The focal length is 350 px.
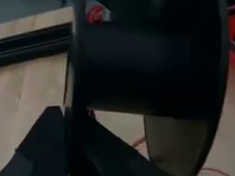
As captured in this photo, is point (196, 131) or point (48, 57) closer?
point (196, 131)

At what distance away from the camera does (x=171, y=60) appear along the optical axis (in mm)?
105

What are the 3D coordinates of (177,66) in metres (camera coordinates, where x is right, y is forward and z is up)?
(0.016, 0.105, 0.006)

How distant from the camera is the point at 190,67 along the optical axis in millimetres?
106

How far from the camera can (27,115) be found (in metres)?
0.507

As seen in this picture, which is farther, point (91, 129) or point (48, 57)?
point (48, 57)

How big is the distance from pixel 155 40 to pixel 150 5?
0.021 m

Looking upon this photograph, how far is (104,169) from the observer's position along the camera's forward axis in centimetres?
7.1

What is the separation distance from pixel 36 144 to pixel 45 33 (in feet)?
1.987

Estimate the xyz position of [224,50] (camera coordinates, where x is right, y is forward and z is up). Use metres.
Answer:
(0.027, 0.097, 0.010)

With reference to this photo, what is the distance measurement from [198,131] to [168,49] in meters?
0.024

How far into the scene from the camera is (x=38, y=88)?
21.83 inches

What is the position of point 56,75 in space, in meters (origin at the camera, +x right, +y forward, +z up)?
(-0.103, 0.573, 0.020)

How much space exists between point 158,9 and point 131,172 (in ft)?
0.221

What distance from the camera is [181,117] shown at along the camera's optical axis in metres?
0.111

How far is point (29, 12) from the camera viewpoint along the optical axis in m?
2.606

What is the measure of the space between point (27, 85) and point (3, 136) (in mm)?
116

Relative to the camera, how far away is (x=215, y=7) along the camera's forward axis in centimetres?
9.9

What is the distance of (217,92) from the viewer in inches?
3.88

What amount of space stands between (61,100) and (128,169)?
1.500 ft
